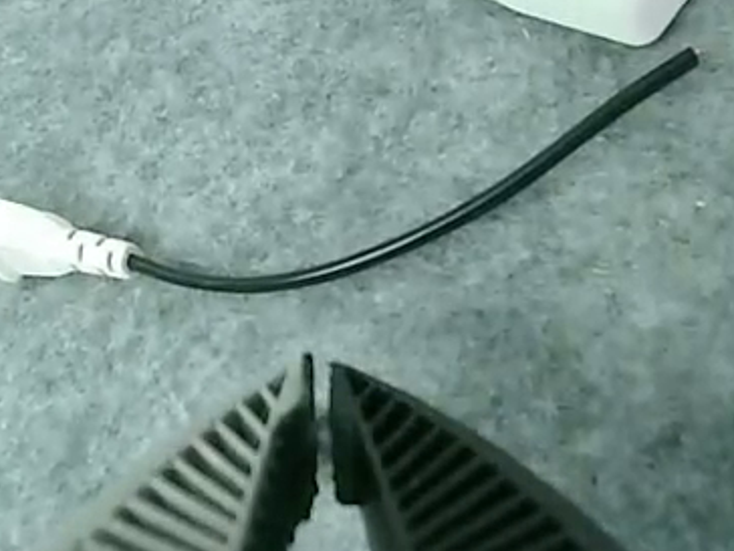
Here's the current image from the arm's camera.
### What depth does the camera see point x=422, y=447 at? No need to be exact.
11 cm

### What's the camera depth reading for point x=632, y=128? No need to be exact.
17 cm

### How far back from the lens is point x=630, y=374? No need to be exact.
16 cm

